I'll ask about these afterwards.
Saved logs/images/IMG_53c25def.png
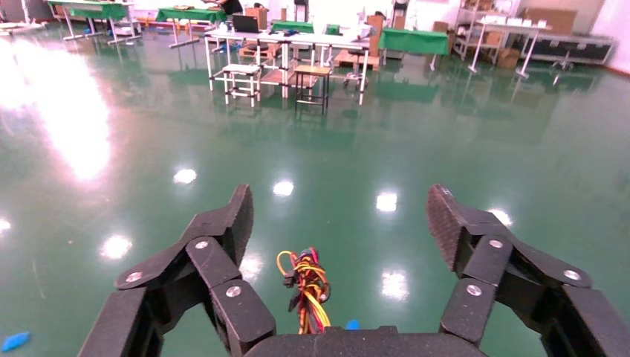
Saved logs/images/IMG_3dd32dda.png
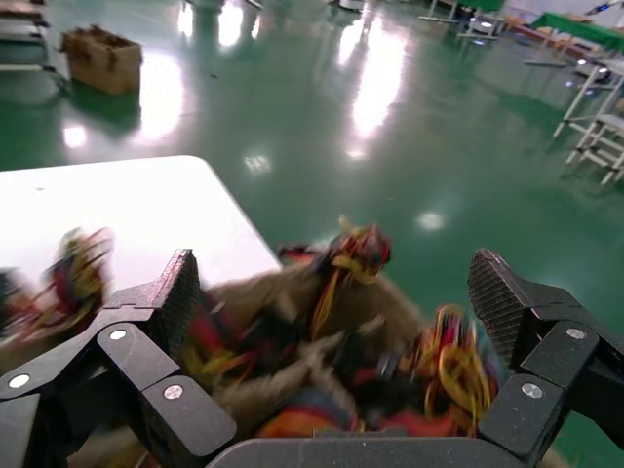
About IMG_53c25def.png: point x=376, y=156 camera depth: 2.90 m
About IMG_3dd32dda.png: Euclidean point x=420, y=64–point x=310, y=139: 2.57 m
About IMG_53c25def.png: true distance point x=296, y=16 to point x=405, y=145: 5.06 m
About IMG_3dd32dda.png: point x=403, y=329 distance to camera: 0.39 m
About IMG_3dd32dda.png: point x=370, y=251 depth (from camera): 0.37 m
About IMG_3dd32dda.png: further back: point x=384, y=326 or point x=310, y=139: point x=310, y=139
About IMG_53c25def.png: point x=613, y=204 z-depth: 2.53 m
